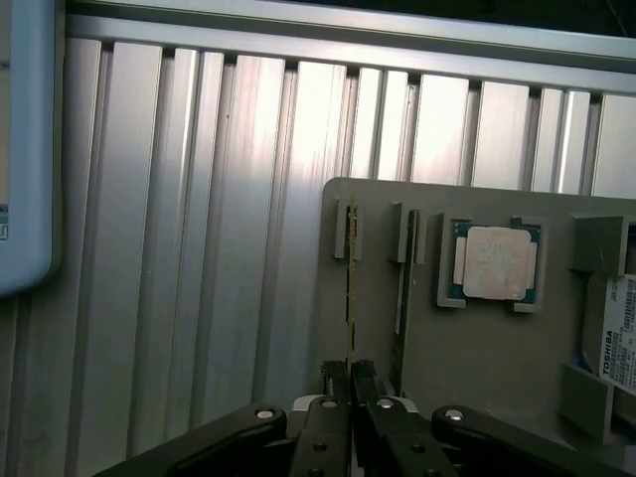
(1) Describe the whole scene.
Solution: A black gripper reaches over a grey holder that has computer parts slotted into it, including thin upright boards, a square chip and a labelled drive. The holder rests on a shiny, grooved surface. Part of a light blue device shows at the left edge.
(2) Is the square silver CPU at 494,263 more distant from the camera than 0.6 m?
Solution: No.
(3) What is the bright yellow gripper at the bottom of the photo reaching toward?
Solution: The gripper is black; it's at a thin upright board
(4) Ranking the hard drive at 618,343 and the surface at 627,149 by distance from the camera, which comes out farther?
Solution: The surface at 627,149 is farther.
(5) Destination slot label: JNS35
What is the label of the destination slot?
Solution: The destination slot is labelled JNS35.
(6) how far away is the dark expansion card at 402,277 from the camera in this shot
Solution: 0.238 m, roughly.
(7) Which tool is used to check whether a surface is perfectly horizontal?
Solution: A spirit level
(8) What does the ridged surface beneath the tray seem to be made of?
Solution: Metal, likely aluminum
